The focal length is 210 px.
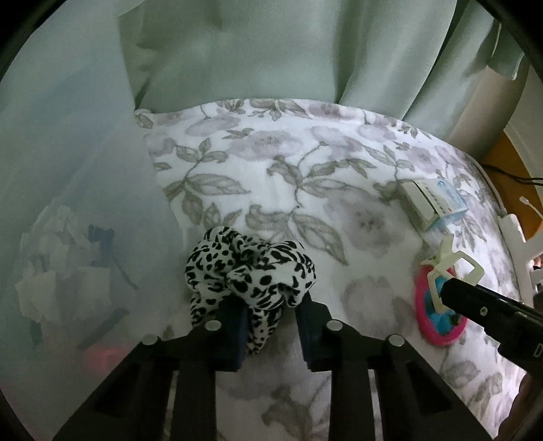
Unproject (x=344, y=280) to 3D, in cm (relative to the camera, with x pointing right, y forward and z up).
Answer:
(5.1, 13.4, -3.3)

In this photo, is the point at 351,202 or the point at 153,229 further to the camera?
the point at 351,202

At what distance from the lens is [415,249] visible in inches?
5.74

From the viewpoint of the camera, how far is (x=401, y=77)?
17.0 centimetres

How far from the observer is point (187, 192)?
17.1cm

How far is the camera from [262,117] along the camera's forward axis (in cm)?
23.4

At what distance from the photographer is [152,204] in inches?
3.71

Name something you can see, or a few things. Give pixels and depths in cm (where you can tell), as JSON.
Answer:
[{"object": "black-and-white leopard-print scrunchie", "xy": [249, 268], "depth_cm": 8.9}, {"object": "floral blanket", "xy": [272, 163], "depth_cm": 18.9}, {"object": "translucent container", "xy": [68, 204]}]

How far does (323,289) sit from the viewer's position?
0.430ft

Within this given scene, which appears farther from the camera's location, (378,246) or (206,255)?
(378,246)

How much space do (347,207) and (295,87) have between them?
7.24 inches

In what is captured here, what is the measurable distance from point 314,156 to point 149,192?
0.522 feet

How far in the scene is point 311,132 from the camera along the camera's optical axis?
0.220 m

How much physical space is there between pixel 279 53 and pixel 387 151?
7.01 inches

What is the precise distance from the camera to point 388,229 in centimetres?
15.5

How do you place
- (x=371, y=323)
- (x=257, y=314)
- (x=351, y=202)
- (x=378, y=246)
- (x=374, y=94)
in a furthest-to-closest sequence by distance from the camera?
(x=374, y=94)
(x=351, y=202)
(x=378, y=246)
(x=371, y=323)
(x=257, y=314)

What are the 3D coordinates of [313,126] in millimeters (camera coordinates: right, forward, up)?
(52, 227, 130)

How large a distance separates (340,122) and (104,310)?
0.307 metres
